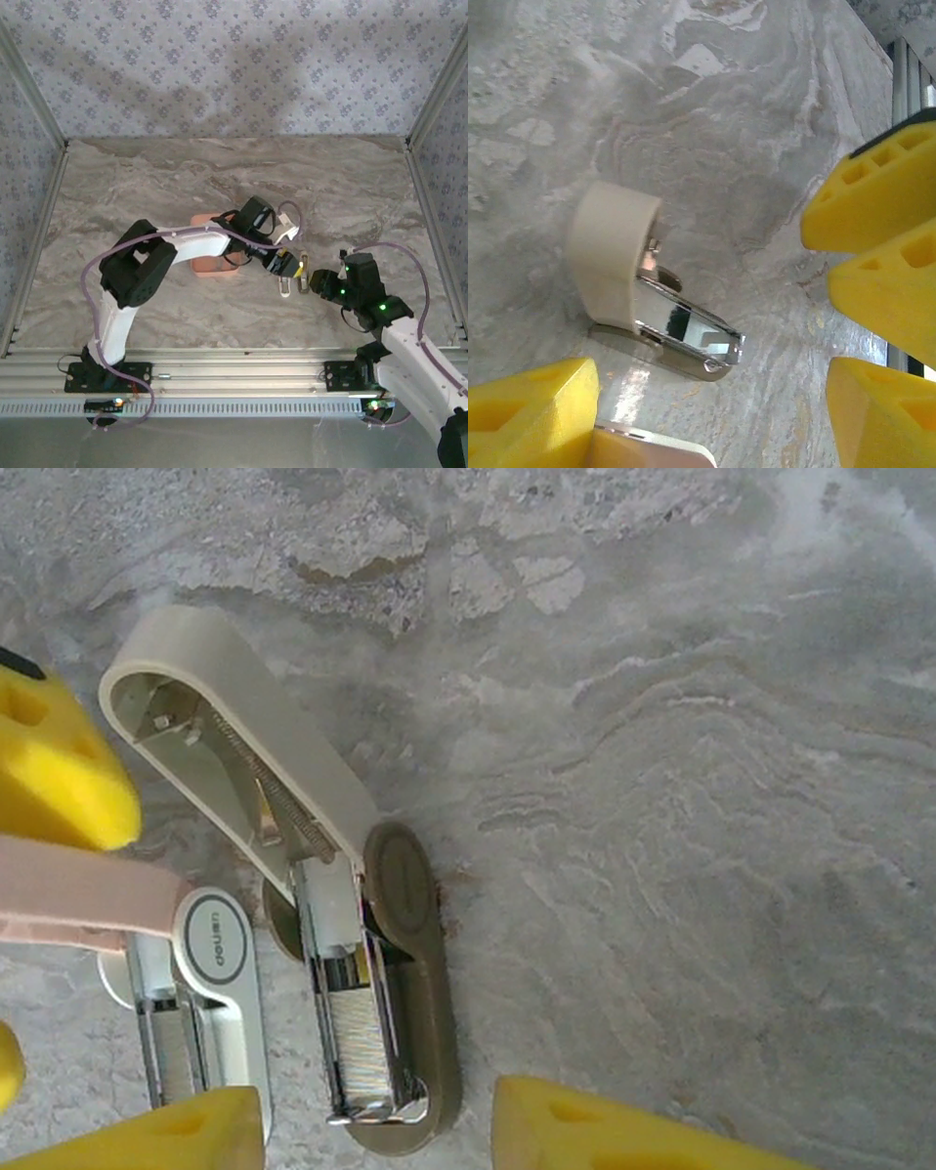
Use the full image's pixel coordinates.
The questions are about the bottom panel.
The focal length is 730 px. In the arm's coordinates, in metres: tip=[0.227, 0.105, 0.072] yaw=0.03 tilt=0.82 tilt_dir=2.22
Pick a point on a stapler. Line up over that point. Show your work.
Stapler: at (210, 974)
Going straight down, the gripper lands at: (536, 1068)
Error right in the image ≈ -0.068 m
Error up in the image ≈ 0.020 m
Image right, in the arm's axes = (cos(yaw), sin(yaw)) = (cos(0.03), sin(0.03)) = (1.000, 0.030)
Image up, in the arm's axes = (-sin(yaw), cos(yaw)) = (-0.030, 1.000)
Move = error right × image right + error up × image up = -0.068 × (1.000, 0.030) + 0.020 × (-0.030, 1.000) = (-0.069, 0.018) m
New position = tip + move = (0.227, 0.105) + (-0.069, 0.018) = (0.158, 0.123) m
Distance to move = √((-0.069)² + 0.018²) = 0.071 m
Lined up before the move (within 0.02 m)? 0.071 ≥ 0.02, so no
